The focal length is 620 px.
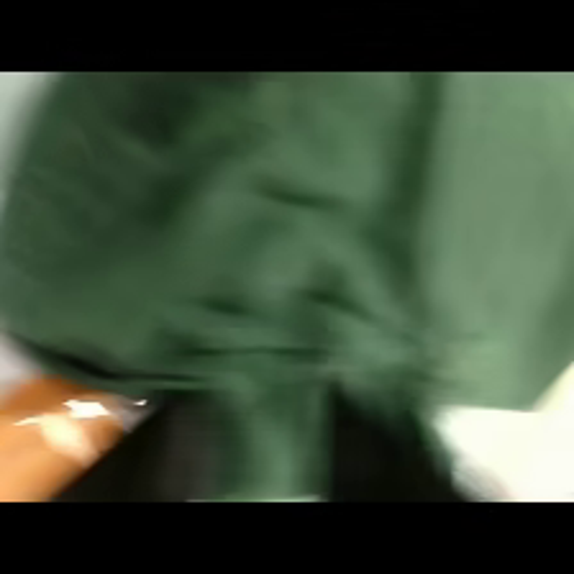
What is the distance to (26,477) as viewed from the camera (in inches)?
5.85

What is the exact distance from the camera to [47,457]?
0.150 meters

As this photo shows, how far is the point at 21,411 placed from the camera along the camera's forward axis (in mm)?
140

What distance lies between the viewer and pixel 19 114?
11.5cm

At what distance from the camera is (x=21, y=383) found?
13.7 cm

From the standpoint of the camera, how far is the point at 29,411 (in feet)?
0.464

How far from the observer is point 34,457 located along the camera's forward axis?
14.7 cm
